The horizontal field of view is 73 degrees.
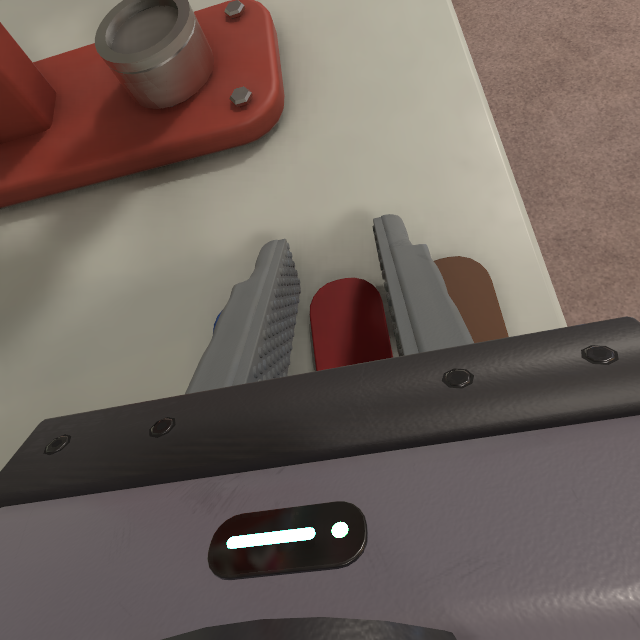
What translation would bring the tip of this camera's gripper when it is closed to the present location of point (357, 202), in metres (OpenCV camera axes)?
(0.012, -0.028, 0.024)

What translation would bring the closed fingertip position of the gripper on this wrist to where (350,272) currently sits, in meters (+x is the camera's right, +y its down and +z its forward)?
(0.007, 0.006, 0.012)

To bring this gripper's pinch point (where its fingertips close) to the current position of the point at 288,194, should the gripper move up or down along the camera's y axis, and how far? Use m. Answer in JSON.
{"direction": "up", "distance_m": 0.035}

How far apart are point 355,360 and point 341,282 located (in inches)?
1.41

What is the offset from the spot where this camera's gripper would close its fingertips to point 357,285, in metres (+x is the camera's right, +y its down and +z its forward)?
(0.010, 0.013, 0.004)

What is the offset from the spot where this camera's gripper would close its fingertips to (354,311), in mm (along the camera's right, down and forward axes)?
(8, 24, 1)

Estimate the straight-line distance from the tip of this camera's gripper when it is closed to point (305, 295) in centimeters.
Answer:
2.4

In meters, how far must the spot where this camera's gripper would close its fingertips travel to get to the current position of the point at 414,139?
0.079

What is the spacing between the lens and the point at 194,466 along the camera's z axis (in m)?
0.066

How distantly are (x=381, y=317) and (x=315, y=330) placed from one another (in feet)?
0.093

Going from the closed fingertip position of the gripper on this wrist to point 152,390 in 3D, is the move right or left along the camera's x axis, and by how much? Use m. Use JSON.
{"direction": "left", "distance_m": 0.082}

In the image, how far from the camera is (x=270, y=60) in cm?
23.1

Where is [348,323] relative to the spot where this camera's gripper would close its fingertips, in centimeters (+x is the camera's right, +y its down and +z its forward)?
(0.6, 2.9, -0.1)

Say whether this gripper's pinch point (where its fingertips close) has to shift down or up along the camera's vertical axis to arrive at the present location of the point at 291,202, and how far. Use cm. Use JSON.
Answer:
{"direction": "up", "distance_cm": 3.1}

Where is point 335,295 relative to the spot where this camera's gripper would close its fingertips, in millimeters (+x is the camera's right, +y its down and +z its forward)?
(0, 17, 5)

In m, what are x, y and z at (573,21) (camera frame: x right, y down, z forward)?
(0.767, -0.903, 1.313)

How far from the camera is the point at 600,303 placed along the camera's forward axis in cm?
101.6

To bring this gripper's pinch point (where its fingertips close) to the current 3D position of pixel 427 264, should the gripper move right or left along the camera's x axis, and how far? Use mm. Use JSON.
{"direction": "right", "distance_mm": 25}

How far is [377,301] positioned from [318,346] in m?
0.031

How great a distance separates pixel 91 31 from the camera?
0.300 m
